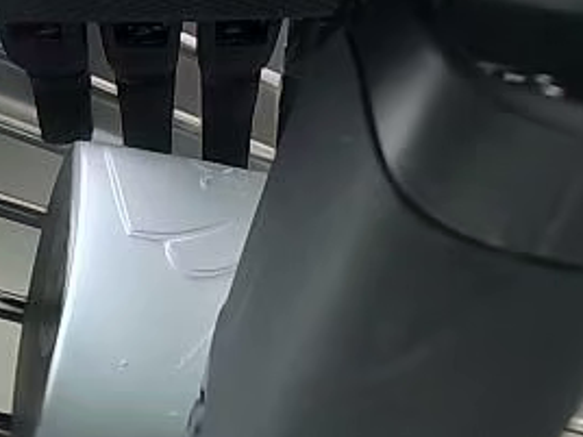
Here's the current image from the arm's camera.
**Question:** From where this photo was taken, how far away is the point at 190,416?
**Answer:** 110 mm

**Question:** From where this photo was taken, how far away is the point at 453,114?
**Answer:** 56 mm

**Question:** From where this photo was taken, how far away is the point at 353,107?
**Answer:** 61 mm

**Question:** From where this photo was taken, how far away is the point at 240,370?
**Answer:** 79 mm

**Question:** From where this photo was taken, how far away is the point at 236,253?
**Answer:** 128 mm

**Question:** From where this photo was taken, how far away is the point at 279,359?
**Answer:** 72 mm

